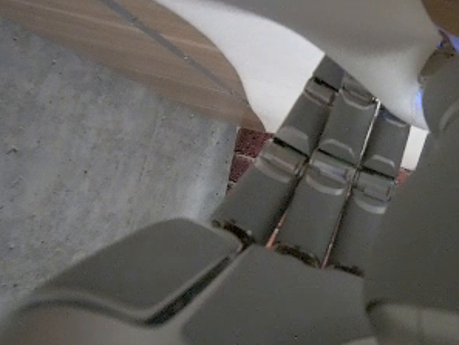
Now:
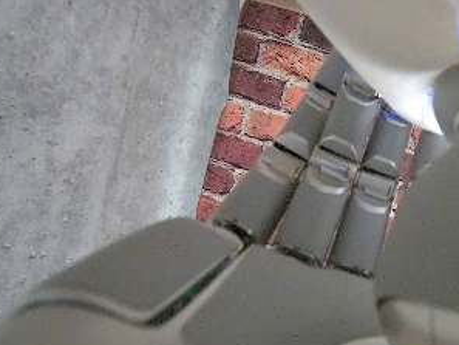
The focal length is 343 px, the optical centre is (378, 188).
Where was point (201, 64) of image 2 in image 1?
[200, 181]
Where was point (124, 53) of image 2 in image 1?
[130, 196]
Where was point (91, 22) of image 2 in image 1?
[103, 181]
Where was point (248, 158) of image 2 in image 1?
hidden
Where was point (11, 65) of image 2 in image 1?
[30, 239]
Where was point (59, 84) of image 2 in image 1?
[70, 241]
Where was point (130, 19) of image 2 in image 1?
[137, 167]
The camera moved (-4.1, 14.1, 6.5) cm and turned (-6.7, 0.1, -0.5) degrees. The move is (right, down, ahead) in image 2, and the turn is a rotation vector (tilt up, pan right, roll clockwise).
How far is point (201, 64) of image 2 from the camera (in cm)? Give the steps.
Match in image 1: (200, 181)
Lens distortion: small, but non-square pixels can throw off triangulation
Depth by eye ≈ 75.4 cm
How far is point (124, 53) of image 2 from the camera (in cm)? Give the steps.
Match in image 1: (130, 196)
Lens distortion: small, but non-square pixels can throw off triangulation
Depth by eye ≈ 56.4 cm
